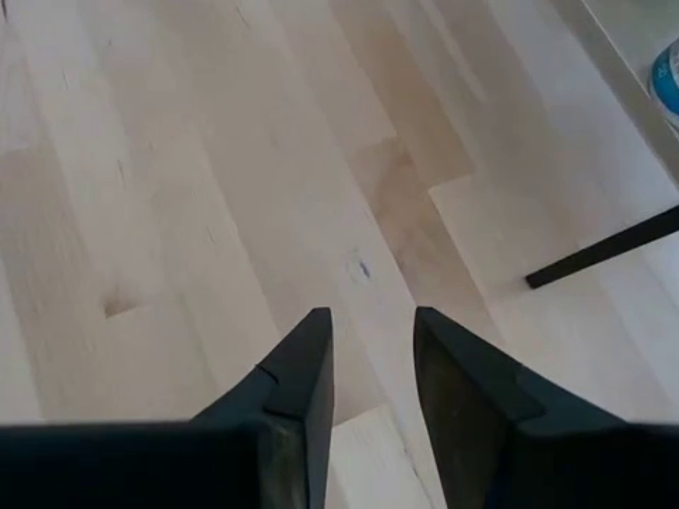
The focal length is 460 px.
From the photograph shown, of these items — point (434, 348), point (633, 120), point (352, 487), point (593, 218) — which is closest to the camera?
point (434, 348)

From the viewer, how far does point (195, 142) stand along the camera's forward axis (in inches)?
12.81

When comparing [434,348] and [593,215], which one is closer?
[434,348]

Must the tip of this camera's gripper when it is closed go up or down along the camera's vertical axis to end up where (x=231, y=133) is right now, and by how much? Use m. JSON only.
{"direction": "up", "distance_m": 0.107}

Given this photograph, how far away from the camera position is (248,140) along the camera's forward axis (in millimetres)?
334

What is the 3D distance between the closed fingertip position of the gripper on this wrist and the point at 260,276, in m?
0.205

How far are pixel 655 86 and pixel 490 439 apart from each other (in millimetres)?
475

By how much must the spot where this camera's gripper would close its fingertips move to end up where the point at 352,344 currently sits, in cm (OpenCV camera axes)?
(0.1, 4.0, 19.4)

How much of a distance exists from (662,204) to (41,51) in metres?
0.503

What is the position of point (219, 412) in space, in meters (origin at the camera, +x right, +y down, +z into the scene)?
(-0.016, 0.021, 0.060)

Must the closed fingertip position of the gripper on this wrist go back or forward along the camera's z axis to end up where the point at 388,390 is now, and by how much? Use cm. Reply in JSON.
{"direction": "forward", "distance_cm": 18.9}

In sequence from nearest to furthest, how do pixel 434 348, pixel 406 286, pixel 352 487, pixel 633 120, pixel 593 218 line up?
pixel 434 348
pixel 352 487
pixel 406 286
pixel 593 218
pixel 633 120

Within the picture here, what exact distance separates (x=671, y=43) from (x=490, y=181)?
26.7cm

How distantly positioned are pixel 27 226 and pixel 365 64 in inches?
10.83

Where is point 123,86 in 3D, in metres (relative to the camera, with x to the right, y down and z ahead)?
(-0.157, -0.122, 0.327)

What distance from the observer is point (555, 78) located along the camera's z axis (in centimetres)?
41.1

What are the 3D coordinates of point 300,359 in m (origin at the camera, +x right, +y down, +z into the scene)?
(-0.007, 0.018, 0.076)

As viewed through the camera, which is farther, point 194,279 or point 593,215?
point 593,215

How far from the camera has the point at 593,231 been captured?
0.368 meters

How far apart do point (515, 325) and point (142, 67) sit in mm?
333

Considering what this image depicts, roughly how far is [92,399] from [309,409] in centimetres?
25.4

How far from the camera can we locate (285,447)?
1.83 inches

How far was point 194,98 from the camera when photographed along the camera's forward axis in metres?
0.336

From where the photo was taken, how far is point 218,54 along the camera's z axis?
1.152 feet

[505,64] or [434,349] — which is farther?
[505,64]

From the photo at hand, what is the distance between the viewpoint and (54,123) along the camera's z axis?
309 mm

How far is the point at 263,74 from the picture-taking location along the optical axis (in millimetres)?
354
